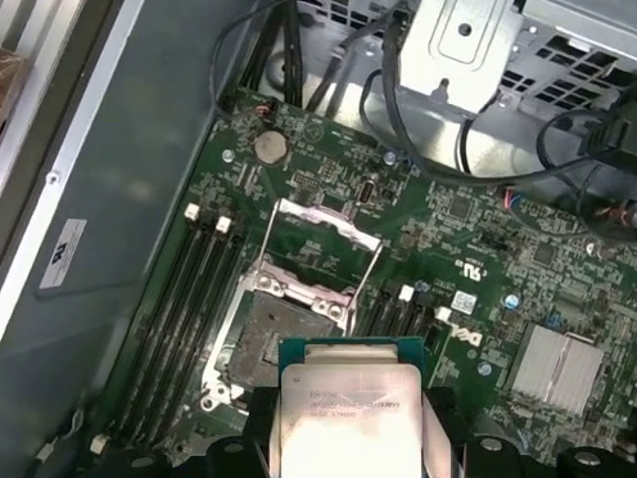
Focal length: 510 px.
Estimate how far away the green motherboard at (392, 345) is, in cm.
31.0
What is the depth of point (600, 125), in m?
0.26
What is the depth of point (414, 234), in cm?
31.4
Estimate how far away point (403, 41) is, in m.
0.24
